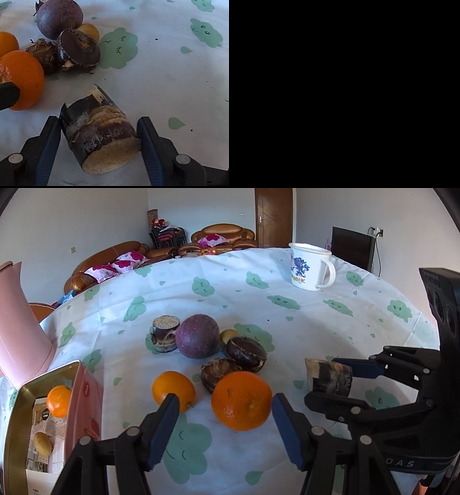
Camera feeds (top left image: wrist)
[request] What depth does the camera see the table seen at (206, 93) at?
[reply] 0.16 metres
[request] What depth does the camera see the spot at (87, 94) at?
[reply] 0.11 metres
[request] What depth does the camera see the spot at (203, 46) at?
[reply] 0.20 metres
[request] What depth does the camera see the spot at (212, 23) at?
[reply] 0.24 metres
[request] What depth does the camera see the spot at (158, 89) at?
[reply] 0.17 metres
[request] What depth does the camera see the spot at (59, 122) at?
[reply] 0.11 metres
